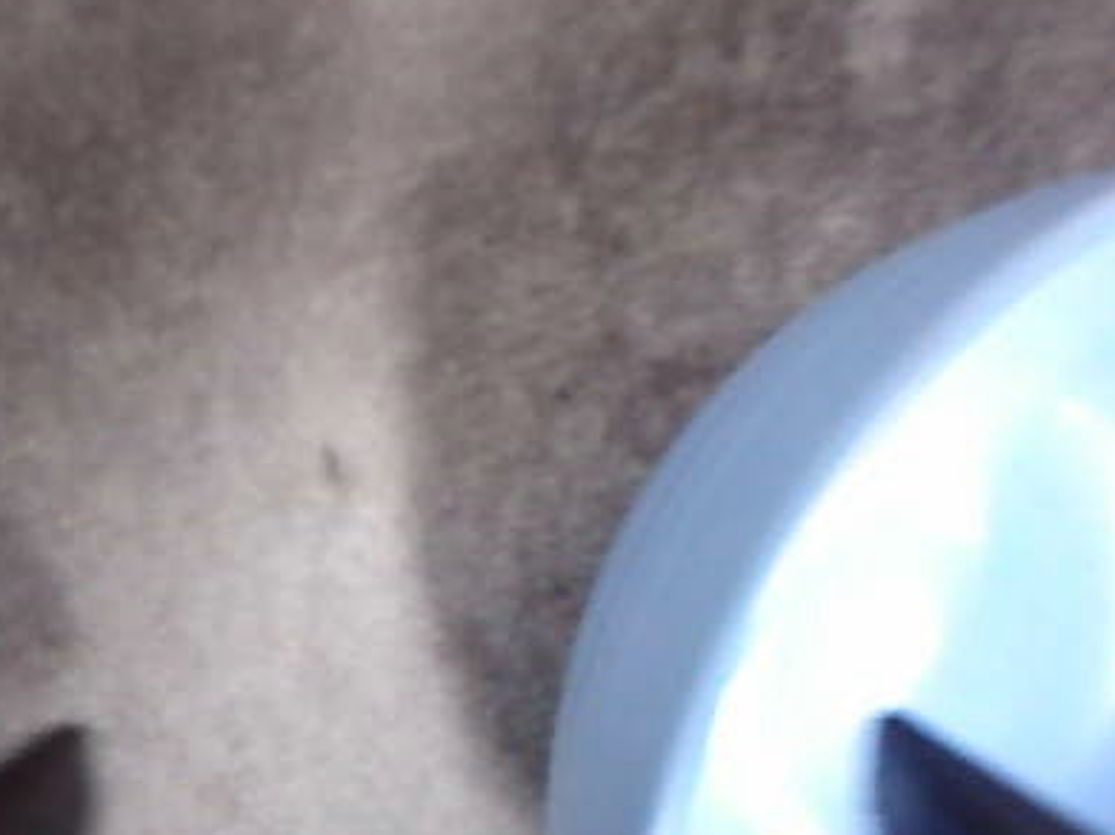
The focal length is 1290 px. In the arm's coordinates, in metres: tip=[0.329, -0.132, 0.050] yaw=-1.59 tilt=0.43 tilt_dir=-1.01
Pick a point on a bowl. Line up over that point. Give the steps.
Bowl: at (1033, 613)
Where the gripper would land: (495, 754)
Gap right in the picture ≈ 0.080 m
Gap up in the picture ≈ 0.002 m
Picture right, in the arm's axes = (cos(yaw), sin(yaw)) = (cos(-1.59), sin(-1.59)) = (-0.019, -1.000)
Picture up, in the arm's axes = (-sin(yaw), cos(yaw)) = (1.000, -0.019)
Move = gap right · picture right + gap up · picture up = 0.080 · (-0.019, -1.000) + 0.002 · (1.000, -0.019) = (0.000, -0.080) m
Goal = tip + move = (0.329, -0.132) + (0.000, -0.080) = (0.329, -0.212) m
Distance to move = √(0.000² + (-0.080)²) = 0.080 m
Lined up before the move (within 0.02 m)? 0.080 ≥ 0.02, so no
